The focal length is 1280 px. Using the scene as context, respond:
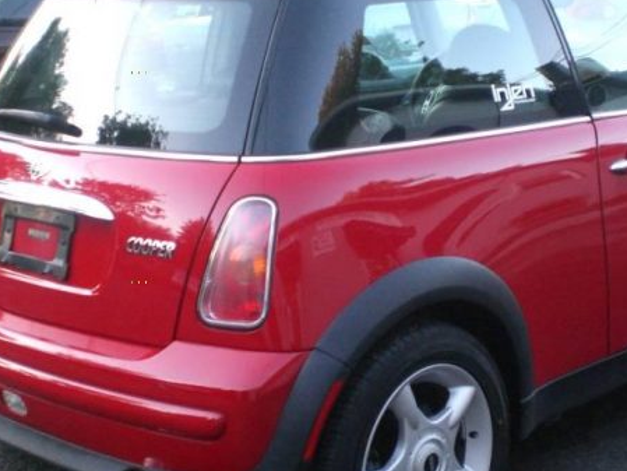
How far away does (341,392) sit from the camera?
10.3ft

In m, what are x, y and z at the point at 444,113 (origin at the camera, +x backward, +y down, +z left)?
(-3.58, -0.34, -0.37)

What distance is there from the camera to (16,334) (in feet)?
11.5

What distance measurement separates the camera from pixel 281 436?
3046mm

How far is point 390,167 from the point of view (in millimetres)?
3347

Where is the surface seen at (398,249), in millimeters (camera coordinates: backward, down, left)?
(-3291, 36, -220)

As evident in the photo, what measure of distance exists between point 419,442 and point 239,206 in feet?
2.71

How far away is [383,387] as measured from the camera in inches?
126

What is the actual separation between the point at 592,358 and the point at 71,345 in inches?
64.2

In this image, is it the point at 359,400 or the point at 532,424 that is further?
the point at 532,424

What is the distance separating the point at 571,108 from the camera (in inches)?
154

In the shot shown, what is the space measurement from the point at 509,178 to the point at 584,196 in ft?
1.16

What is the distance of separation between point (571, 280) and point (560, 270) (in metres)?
0.07

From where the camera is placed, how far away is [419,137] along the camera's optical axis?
11.4 feet

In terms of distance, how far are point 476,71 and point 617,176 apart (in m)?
0.62

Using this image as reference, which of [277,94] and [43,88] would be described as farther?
[43,88]

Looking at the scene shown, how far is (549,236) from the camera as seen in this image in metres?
3.72

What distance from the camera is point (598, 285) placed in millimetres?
3924

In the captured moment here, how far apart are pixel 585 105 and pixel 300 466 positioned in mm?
1567

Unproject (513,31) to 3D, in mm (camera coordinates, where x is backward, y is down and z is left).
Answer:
(-3841, -620, -606)

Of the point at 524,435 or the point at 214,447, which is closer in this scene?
the point at 214,447
